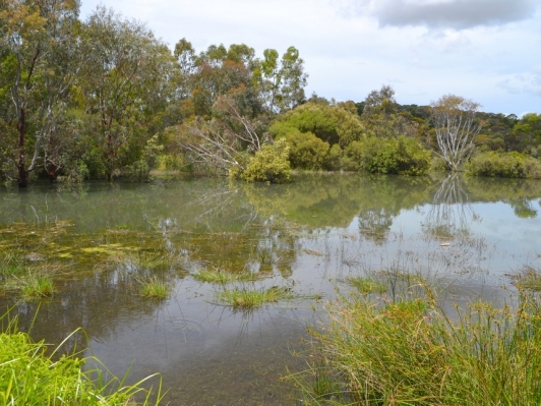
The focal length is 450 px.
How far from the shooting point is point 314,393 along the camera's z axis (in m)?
3.58

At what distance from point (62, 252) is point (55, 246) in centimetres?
56

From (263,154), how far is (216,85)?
49.6 ft

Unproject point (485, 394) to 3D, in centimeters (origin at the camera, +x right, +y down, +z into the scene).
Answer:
(114, 102, 241)

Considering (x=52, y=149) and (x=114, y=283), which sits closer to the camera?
(x=114, y=283)

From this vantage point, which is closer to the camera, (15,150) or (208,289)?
(208,289)

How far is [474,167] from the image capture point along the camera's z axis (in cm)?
3312

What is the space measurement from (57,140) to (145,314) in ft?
57.3

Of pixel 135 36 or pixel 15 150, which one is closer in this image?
pixel 15 150

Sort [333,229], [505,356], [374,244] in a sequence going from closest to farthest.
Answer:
[505,356], [374,244], [333,229]

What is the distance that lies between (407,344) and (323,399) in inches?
32.9

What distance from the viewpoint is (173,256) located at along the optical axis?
7.95 meters

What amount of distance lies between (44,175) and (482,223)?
20.3m

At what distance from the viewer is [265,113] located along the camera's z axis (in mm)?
34843

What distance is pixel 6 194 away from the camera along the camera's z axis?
54.0 ft

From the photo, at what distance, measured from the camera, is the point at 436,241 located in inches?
389

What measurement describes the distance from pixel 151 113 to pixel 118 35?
4310 millimetres

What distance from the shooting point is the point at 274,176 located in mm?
24132

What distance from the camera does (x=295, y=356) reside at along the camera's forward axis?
4.33 m

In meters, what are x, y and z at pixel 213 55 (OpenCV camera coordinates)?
(-5.56, -14.24, 43.22)

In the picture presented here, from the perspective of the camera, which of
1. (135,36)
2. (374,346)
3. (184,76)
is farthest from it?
(184,76)

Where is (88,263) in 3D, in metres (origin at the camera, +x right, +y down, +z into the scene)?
(-2.99, 0.99, 7.33)

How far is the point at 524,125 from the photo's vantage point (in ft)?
182
